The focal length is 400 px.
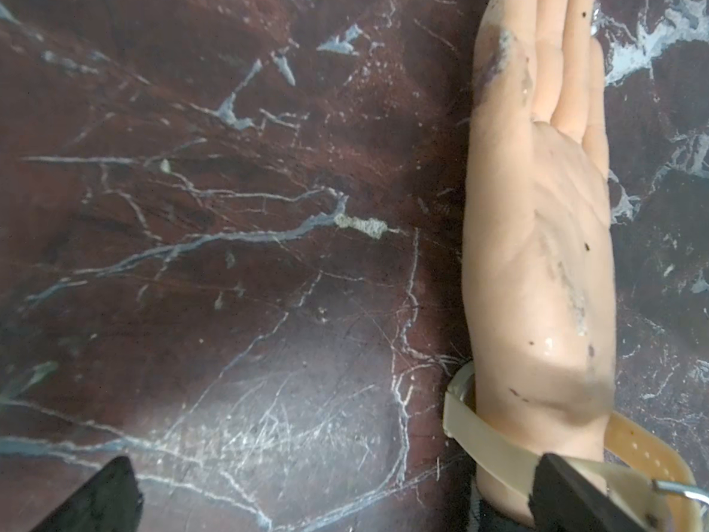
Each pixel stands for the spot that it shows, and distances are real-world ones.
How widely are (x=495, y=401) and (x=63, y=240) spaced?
136mm

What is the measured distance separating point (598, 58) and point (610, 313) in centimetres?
9.3

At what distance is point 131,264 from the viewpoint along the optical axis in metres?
0.11

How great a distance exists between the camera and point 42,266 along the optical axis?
97 millimetres

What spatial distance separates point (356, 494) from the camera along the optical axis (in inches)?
6.01

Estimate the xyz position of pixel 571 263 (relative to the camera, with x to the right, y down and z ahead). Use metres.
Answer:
(0.068, -0.001, 0.132)

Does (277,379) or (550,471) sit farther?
(277,379)

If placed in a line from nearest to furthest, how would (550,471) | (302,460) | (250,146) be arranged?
(550,471) < (250,146) < (302,460)

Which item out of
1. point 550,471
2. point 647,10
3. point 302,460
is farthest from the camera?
point 647,10

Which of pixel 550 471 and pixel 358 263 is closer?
pixel 550 471

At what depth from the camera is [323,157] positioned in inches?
5.10

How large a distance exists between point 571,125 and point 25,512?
0.672ft

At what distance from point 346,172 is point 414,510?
128 mm

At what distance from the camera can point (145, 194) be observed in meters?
0.11

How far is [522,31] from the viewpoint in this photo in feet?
0.42

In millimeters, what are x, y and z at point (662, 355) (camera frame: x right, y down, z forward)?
(174, 47, 242)

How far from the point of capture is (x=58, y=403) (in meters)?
0.10

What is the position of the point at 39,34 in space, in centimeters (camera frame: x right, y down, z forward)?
(-7.7, -5.3, 9.0)

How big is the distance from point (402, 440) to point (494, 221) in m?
0.09

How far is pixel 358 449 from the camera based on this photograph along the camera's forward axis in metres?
0.15

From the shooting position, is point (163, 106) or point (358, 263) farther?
point (358, 263)

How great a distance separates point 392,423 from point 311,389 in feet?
0.12

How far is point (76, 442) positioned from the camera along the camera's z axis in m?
0.11
